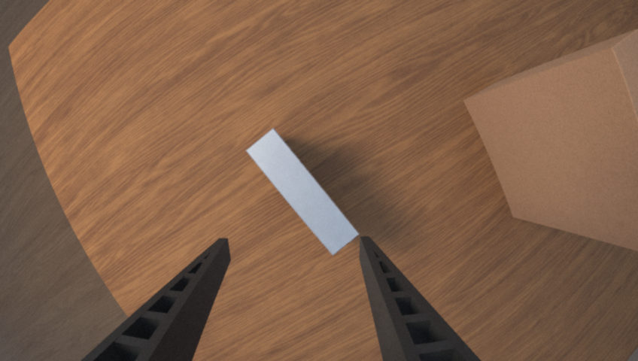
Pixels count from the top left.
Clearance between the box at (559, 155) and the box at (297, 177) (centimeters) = 18
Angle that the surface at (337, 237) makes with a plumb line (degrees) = 90
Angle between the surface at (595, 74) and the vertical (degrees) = 0
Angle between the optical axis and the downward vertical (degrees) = 4
